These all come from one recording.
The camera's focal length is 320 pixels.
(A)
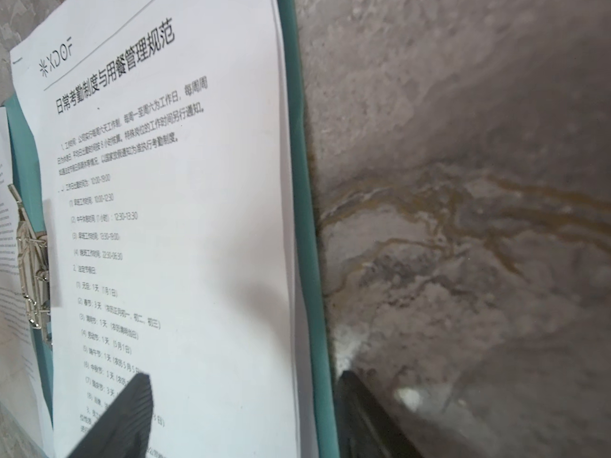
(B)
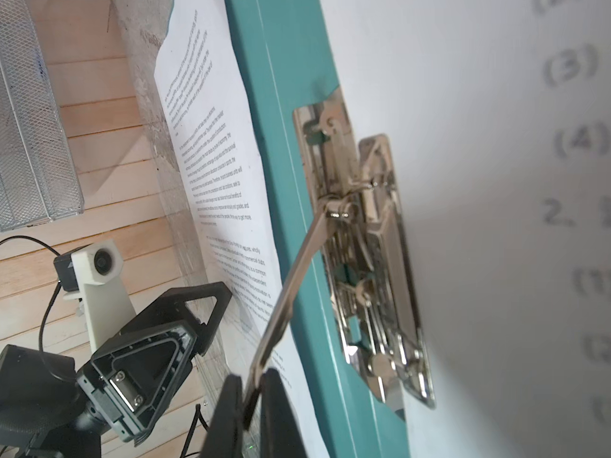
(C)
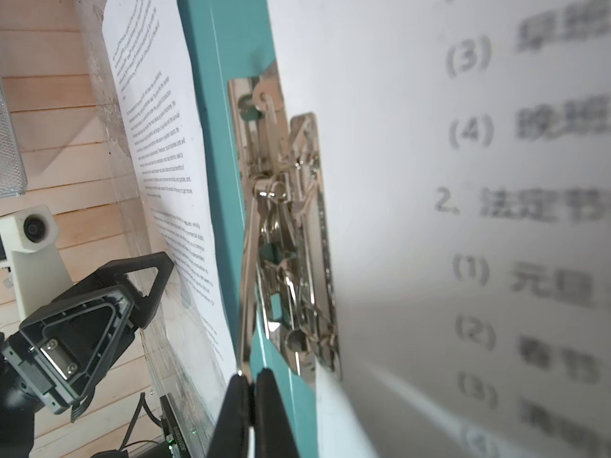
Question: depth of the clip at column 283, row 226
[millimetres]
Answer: 92 millimeters, roughly.

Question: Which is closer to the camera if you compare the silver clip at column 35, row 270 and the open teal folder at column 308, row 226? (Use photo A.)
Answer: The open teal folder, it seems.

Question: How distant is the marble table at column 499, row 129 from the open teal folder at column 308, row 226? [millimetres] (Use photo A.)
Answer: Roughly 50 millimeters in a straight line.

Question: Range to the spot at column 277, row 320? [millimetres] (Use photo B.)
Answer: Somewhere near 97 millimeters.

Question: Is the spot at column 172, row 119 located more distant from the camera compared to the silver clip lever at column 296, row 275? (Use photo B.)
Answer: Yep

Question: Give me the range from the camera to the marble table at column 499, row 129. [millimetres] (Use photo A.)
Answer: 76 millimeters.

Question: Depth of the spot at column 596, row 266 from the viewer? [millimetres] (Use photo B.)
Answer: Its depth is about 56 millimeters.

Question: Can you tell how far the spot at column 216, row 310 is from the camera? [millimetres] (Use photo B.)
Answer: I'd say 258 millimeters.

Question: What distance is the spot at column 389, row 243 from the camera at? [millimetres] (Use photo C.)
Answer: Maybe 65 millimeters.

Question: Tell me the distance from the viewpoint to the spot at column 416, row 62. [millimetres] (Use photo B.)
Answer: 68 millimeters.

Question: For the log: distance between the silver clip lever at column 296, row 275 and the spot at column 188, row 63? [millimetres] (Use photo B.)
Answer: It's about 175 millimeters.

